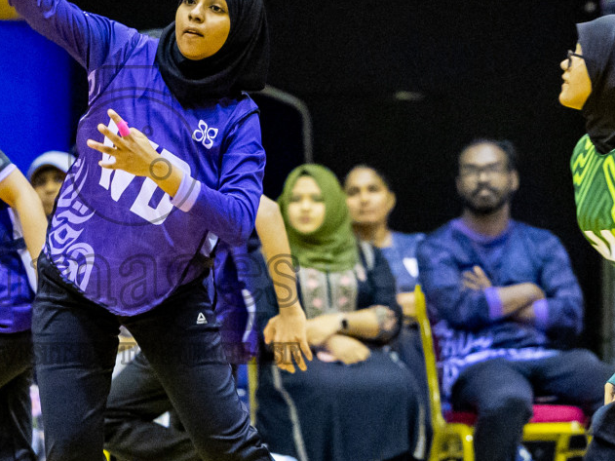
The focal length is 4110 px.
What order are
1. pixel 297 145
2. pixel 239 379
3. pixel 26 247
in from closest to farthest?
pixel 26 247 < pixel 239 379 < pixel 297 145

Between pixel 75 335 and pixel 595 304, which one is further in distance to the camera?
pixel 595 304

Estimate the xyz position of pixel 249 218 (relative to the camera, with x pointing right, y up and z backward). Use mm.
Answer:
(-130, 26, -9314)

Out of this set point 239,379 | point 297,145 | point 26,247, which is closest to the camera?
point 26,247

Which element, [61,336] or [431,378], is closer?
[61,336]

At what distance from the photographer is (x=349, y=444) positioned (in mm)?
17523

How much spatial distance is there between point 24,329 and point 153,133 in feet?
6.25

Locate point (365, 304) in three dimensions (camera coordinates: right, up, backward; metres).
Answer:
(0.25, -0.32, -18.06)

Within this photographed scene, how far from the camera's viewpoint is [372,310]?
1787 cm

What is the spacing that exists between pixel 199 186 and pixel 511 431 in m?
8.71

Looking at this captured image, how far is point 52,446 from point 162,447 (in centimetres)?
200

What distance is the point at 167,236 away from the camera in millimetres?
9565

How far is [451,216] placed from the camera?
78.4ft

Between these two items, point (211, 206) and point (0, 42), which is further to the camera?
point (0, 42)

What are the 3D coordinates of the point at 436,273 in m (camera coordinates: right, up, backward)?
(0.58, -0.19, -18.61)

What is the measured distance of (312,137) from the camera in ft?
78.2

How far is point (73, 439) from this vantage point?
376 inches

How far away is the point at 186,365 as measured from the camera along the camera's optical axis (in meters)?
9.65

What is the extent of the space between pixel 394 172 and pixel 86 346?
14.4 meters

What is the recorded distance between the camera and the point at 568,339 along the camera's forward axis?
19.0 m

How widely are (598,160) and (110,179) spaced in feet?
3.75

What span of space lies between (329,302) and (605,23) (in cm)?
837

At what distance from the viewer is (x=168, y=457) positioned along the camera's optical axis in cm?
1156
